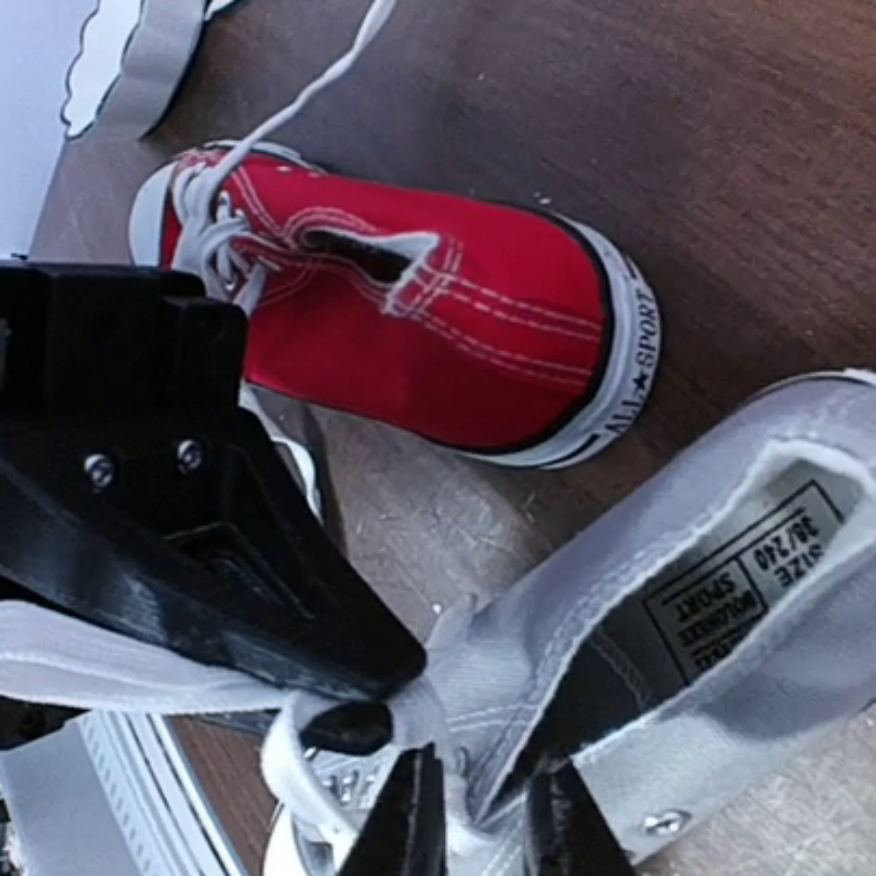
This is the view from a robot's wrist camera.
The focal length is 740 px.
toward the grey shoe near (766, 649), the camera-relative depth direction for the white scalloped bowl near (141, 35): closer
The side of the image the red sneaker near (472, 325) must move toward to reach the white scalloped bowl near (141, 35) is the left.
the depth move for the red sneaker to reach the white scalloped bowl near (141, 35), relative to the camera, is farther
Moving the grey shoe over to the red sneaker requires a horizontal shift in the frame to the left.
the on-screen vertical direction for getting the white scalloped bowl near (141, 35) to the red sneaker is down
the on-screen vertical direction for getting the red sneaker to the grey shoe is down
